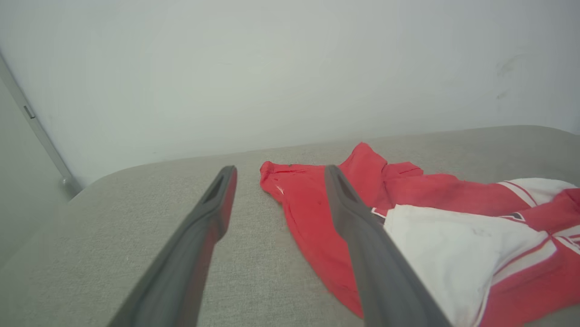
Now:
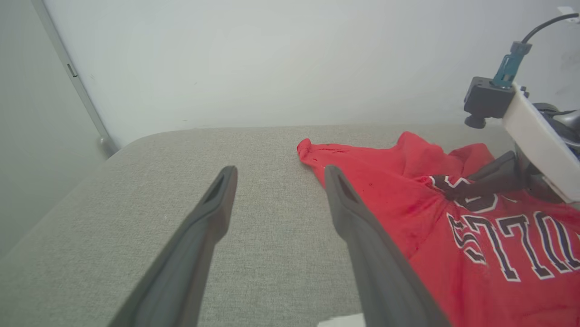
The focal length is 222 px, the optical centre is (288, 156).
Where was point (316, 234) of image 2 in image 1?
[279, 258]
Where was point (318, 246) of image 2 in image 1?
[281, 270]
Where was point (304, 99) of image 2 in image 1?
[270, 122]
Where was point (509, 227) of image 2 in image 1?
moved
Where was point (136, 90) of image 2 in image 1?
[98, 127]
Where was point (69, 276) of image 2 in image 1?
out of view
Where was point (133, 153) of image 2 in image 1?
[95, 193]
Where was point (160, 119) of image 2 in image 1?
[126, 154]
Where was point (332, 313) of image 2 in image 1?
out of view
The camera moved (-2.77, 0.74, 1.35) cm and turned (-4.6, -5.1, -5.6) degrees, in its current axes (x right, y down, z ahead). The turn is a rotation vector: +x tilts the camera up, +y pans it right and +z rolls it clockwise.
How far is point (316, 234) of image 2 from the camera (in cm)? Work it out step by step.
Same point in image 1: (279, 258)
Lens distortion: small
With the camera's turn undone = (279, 258) rotated by (4.6, 5.1, 5.6) degrees = (290, 237)
Parallax in x = 290 - 316 = -26 px
Pixels from centre = 290 - 288 = 2 px
Depth = (focal length · move right - pixels from centre · move ahead) / parallax = (222 · (-2.77) - 2 · 1.35) / (-26) = (-614.94 - 2.7) / (-26) = -617.64 / (-26) = 23.8 cm
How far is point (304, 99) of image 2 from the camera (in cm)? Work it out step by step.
Same point in image 1: (270, 122)
Lens distortion: small
With the camera's turn undone = (270, 122) rotated by (4.6, 5.1, 5.6) degrees = (294, 103)
Parallax in x = 294 - 304 = -10 px
Pixels from centre = 294 - 288 = 6 px
Depth = (focal length · move right - pixels from centre · move ahead) / parallax = (222 · (-2.77) - 6 · 1.35) / (-10) = (-614.94 - 8.1) / (-10) = -623.04 / (-10) = 62.3 cm
